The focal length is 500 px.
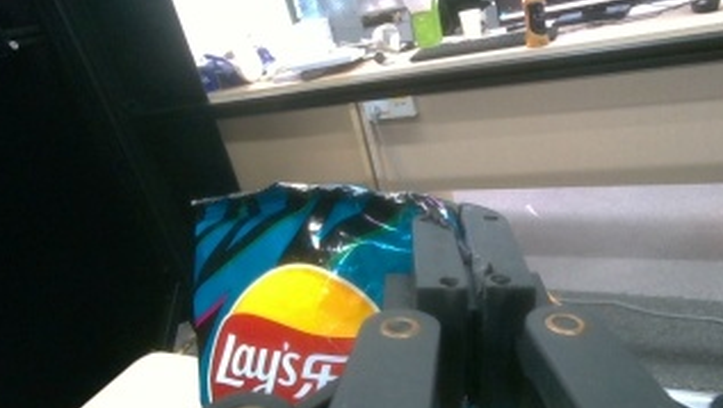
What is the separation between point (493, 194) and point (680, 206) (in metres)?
0.742

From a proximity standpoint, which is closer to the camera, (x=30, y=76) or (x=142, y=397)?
(x=142, y=397)

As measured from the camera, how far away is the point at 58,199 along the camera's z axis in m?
1.272

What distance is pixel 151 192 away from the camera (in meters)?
1.378

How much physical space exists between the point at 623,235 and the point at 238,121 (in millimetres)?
1409

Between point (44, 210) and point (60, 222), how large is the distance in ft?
0.153

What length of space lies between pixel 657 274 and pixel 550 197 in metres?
0.659

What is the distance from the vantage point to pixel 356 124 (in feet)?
5.179

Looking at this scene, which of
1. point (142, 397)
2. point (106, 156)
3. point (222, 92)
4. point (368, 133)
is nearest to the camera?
point (142, 397)

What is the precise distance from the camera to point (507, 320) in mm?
78

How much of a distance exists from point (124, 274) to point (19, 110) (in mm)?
469

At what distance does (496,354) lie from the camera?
0.079m

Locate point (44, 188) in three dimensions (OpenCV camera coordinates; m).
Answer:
(-0.744, -0.037, 1.245)

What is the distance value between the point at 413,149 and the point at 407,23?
22.24 inches

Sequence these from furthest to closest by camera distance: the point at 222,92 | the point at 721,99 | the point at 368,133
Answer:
1. the point at 222,92
2. the point at 368,133
3. the point at 721,99

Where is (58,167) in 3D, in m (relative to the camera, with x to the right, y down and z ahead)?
(-0.731, -0.088, 1.278)

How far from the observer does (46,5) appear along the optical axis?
1.202 meters

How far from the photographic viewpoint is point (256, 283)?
0.143m

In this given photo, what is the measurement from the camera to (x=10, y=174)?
1182mm

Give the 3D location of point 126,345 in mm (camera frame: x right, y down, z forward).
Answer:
(-624, 380, 1383)

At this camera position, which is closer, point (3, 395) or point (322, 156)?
point (3, 395)

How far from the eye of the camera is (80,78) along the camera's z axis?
4.156 ft

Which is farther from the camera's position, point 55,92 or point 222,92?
point 222,92
